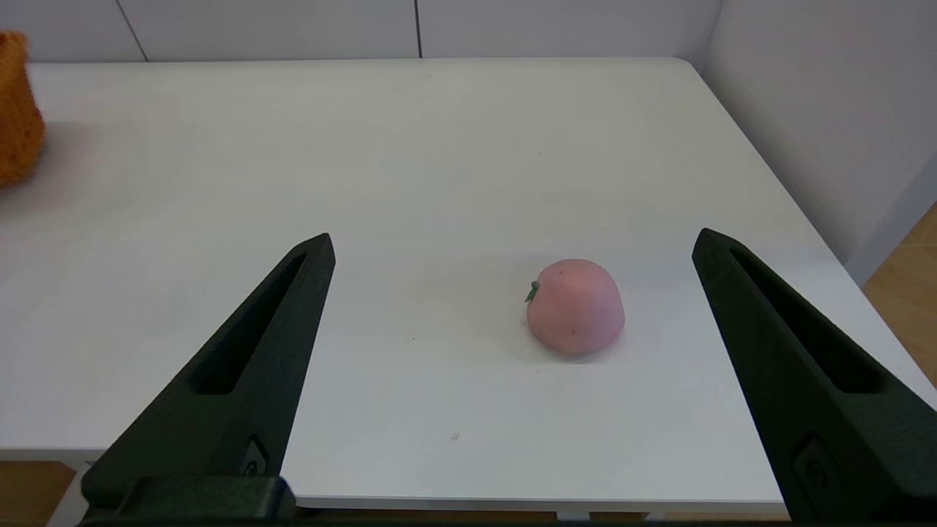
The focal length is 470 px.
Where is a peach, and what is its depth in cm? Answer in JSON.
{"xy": [577, 306], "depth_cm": 26.9}
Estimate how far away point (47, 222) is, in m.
0.404
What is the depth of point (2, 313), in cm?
32.7
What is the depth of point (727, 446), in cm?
24.5
